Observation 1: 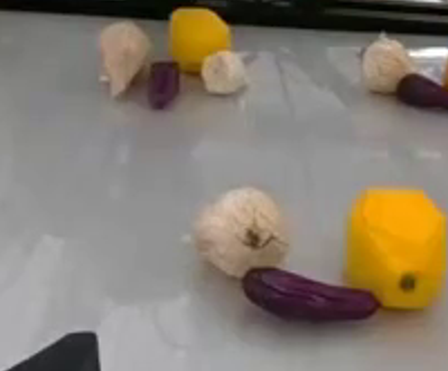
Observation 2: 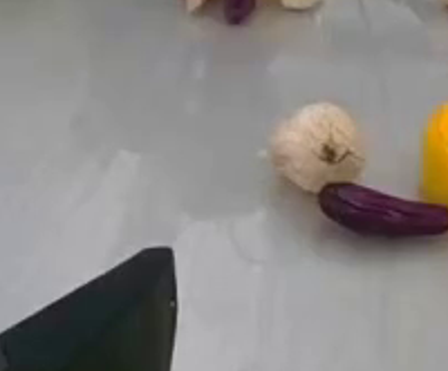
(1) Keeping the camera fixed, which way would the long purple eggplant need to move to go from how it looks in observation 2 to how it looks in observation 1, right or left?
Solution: left
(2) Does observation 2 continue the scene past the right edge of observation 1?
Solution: no
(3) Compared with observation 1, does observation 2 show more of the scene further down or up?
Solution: down
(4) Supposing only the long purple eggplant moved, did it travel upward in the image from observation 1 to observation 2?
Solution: yes
